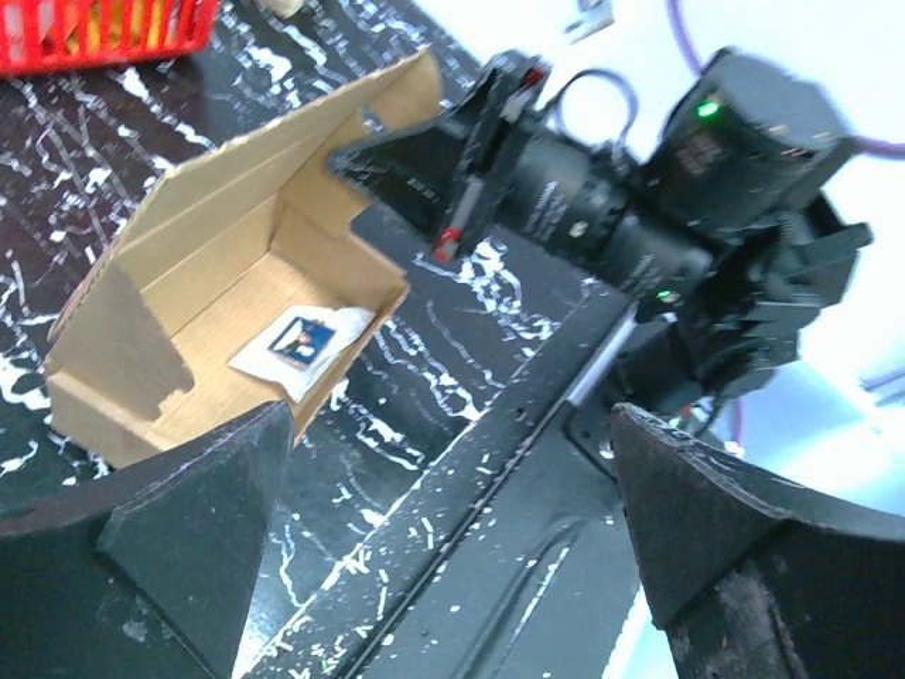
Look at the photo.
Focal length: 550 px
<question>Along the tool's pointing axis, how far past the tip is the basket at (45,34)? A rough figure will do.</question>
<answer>Approximately 301 millimeters.</answer>
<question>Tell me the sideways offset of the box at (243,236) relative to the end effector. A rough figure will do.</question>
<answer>Left by 124 millimeters.</answer>
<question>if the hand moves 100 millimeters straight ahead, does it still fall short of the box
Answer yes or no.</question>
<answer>Yes.</answer>
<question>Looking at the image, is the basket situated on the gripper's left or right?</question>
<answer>Left.</answer>
